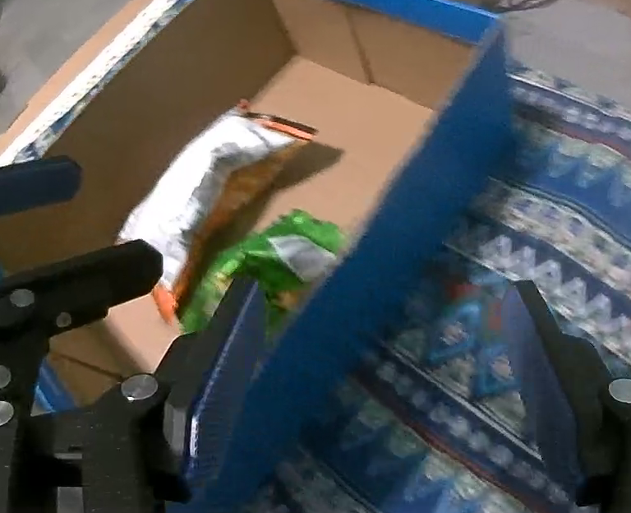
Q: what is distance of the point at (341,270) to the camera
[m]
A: 0.209m
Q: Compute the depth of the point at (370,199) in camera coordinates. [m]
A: 0.343m
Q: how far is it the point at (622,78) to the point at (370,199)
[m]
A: 0.626m
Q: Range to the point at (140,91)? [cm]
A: 34.1cm
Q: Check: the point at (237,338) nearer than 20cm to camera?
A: yes
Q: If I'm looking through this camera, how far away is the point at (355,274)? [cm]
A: 22.2cm
